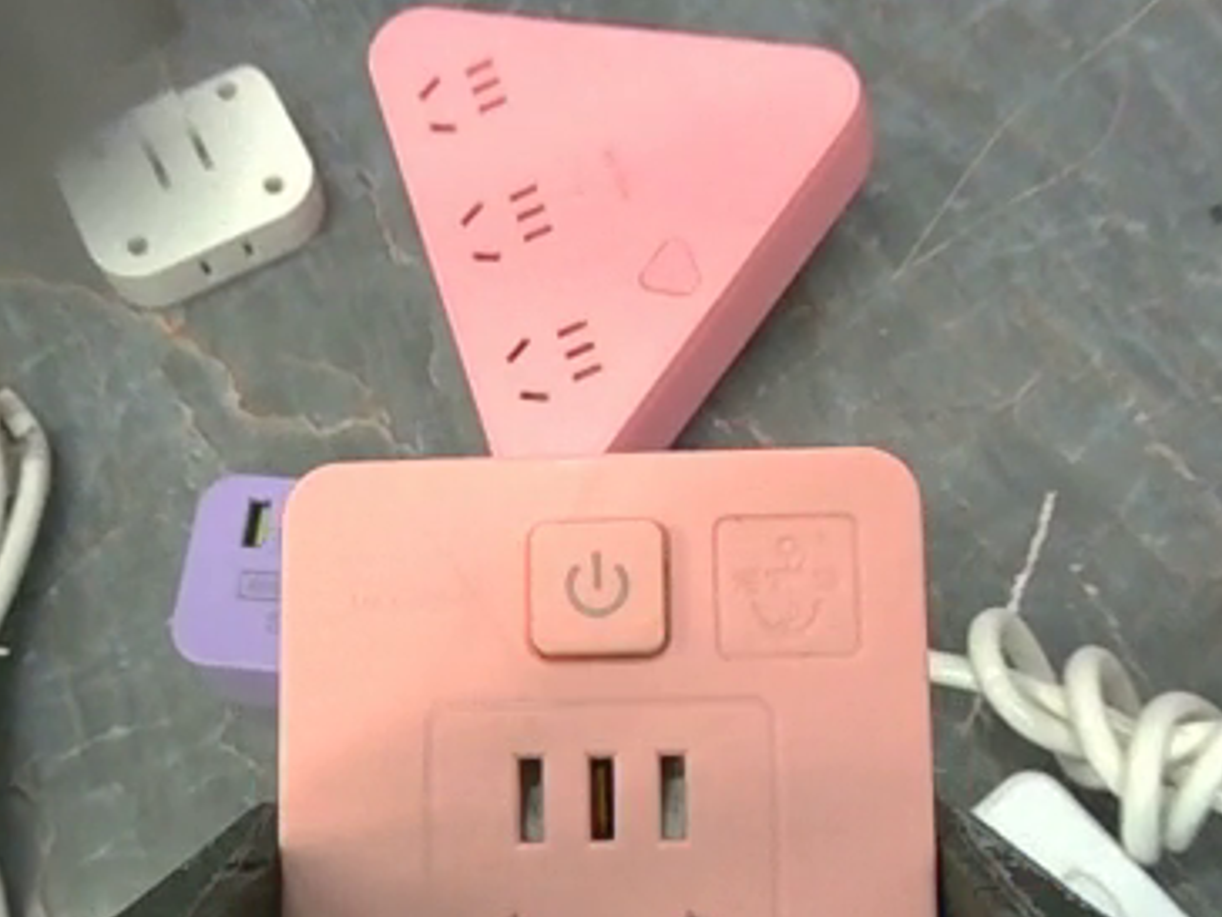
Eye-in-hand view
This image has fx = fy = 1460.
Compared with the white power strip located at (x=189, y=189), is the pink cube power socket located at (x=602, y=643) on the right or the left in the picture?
Right.
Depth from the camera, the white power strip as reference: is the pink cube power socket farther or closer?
Closer.
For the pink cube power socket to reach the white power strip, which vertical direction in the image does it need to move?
Up.
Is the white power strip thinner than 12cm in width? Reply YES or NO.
YES.
